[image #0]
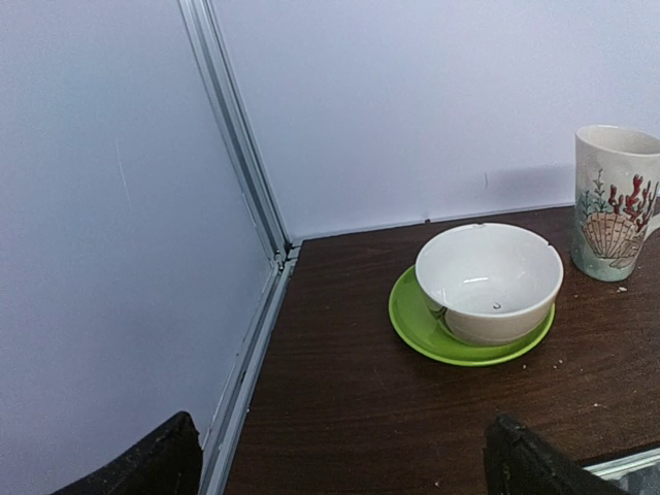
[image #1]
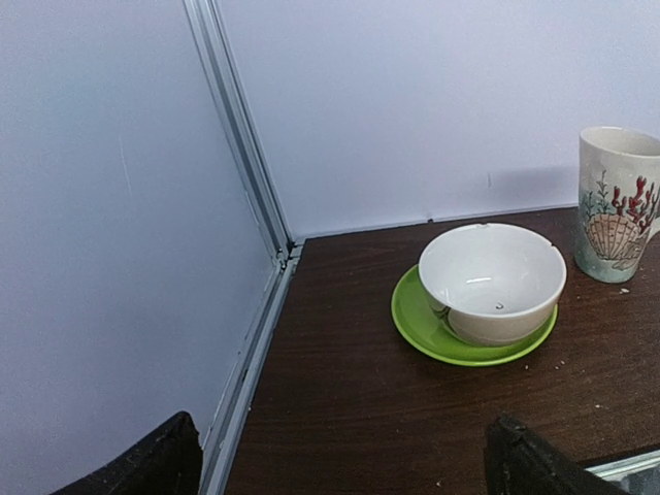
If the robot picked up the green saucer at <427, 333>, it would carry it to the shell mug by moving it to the right in the frame.
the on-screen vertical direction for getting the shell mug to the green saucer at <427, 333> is down
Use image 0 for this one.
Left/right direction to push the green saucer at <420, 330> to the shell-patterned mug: right.
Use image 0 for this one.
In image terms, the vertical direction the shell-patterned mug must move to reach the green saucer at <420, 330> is down.
